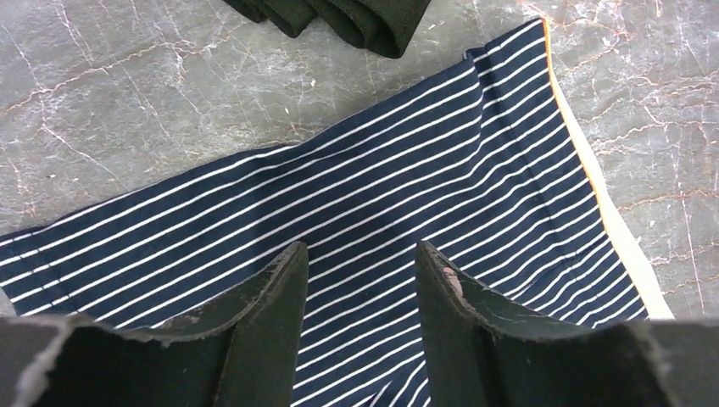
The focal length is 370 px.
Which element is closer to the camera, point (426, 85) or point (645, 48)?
point (426, 85)

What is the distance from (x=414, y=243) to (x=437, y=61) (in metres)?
0.080

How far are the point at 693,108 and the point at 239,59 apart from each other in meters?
0.219

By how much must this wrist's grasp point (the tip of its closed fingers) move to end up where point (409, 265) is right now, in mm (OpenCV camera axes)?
(21, 8, 10)

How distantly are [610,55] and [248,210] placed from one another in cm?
18.2

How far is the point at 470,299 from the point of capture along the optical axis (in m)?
0.087

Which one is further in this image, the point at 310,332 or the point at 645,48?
the point at 645,48

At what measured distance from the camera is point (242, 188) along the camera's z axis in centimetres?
14.6

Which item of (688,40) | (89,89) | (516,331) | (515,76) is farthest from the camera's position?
(688,40)

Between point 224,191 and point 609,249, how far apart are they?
180 mm

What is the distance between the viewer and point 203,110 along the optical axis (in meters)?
0.144

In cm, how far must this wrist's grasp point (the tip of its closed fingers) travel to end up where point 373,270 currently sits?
1.3

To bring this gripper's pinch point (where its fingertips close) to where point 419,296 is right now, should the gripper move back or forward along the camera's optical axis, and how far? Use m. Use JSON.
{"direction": "back", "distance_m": 0.018}

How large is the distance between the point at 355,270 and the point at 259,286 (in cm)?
6.4

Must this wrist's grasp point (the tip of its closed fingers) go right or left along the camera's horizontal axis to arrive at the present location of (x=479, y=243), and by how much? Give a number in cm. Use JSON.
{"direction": "right", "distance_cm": 5.4}

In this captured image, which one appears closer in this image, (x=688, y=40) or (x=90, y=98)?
(x=90, y=98)

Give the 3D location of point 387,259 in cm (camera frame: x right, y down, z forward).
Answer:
(0.9, 2.3, 15.7)

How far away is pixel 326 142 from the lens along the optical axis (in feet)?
0.490

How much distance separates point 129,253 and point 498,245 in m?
0.155

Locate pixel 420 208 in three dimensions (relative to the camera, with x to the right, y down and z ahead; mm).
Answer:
(24, 2, 158)

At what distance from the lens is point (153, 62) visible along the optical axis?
140 mm

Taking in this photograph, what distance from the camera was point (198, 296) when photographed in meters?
0.146

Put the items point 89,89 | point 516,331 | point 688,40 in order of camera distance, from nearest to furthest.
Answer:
point 516,331 < point 89,89 < point 688,40

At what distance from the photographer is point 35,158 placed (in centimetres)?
13.5

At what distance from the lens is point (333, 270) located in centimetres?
15.4

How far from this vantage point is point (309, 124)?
0.496ft

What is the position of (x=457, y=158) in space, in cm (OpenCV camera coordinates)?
(4.0, -2.0, 15.8)
